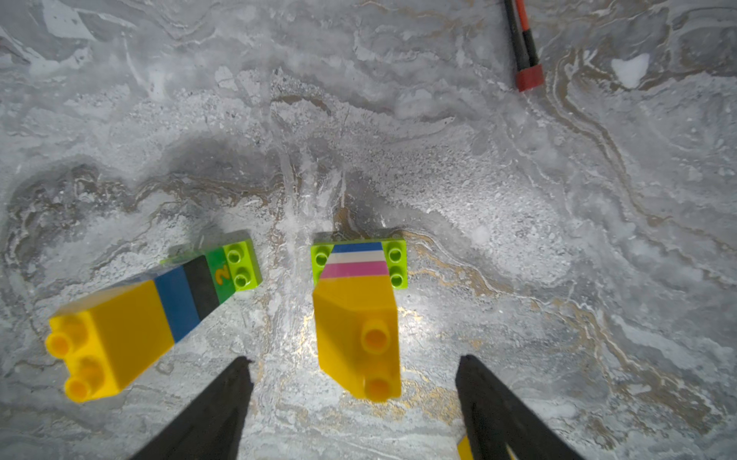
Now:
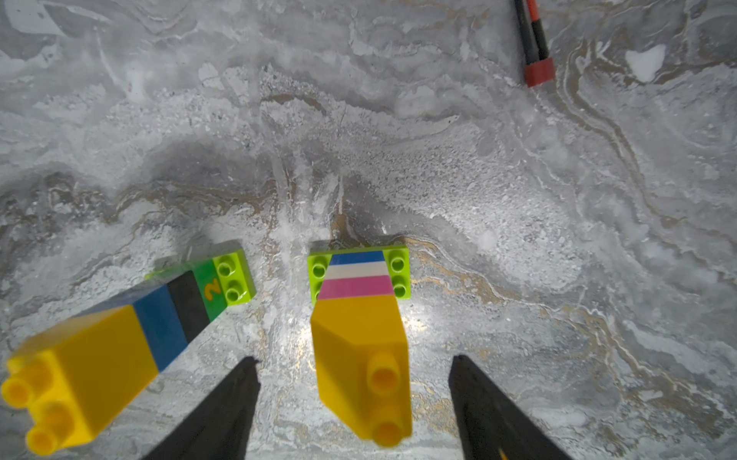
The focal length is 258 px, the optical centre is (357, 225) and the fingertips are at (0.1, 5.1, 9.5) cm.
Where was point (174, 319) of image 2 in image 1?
[188, 297]
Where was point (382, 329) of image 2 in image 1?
[376, 298]
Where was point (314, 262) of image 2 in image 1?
[317, 252]
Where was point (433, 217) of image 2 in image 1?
[430, 212]
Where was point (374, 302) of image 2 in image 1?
[370, 279]
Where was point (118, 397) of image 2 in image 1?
[142, 358]
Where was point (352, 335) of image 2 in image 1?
[349, 303]
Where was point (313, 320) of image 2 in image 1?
[315, 301]
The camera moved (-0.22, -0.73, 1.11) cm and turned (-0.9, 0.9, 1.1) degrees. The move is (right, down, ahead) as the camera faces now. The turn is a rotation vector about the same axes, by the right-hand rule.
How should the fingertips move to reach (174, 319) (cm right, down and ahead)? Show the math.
Match in image 1: (188, 297)
Lens distortion: small
Corrected for the turn = (188, 297) rotated by (0.9, -0.9, -1.1) degrees = (184, 297)
Parallax in y = 297 - 319 = -22 px
Pixels from centre = 297 - 225 = 72 px
Depth = (focal length × move down - pixels from centre × move ahead) / parallax = (258 × (-0.73) - 72 × 1.11) / (-22) = (-188.34 - 79.92) / (-22) = -268.26 / (-22) = 12.2 cm
Right of the camera ≈ -8.7 cm
Down from the camera ≈ 4.2 cm
Offset = (right, down, depth) - fingertips = (-8.7, 4.2, 12.2) - (0.1, 5.1, 9.5) = (-8.8, -0.9, 2.7) cm
Between the fingers? no
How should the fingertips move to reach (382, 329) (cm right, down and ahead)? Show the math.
Match in image 1: (376, 298)
Lens distortion: small
Corrected for the turn = (376, 298) rotated by (0.9, -0.9, -1.1) degrees = (373, 293)
Parallax in y = 293 - 329 = -36 px
Pixels from centre = 293 - 225 = 68 px
Depth = (focal length × move down - pixels from centre × move ahead) / parallax = (258 × (-0.73) - 68 × 1.11) / (-36) = (-188.34 - 75.48) / (-36) = -263.82 / (-36) = 7.3 cm
Right of the camera ≈ 0.7 cm
Down from the camera ≈ 2.8 cm
Offset = (right, down, depth) - fingertips = (0.7, 2.8, 7.3) - (0.1, 5.1, 9.5) = (0.6, -2.3, -2.2) cm
Between the fingers? no
